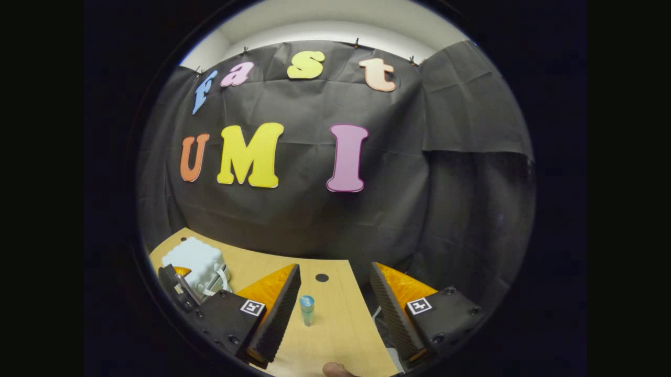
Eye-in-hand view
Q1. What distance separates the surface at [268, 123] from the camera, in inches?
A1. It's roughly 26 in from the lens.

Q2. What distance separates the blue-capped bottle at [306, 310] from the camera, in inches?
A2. It's roughly 11 in from the lens.

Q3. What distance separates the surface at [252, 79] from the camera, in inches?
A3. It's roughly 24 in from the lens.

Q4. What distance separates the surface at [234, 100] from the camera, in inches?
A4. It's roughly 25 in from the lens.

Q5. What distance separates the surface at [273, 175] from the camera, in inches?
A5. It's roughly 26 in from the lens.

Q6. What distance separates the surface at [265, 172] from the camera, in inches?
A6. It's roughly 26 in from the lens.

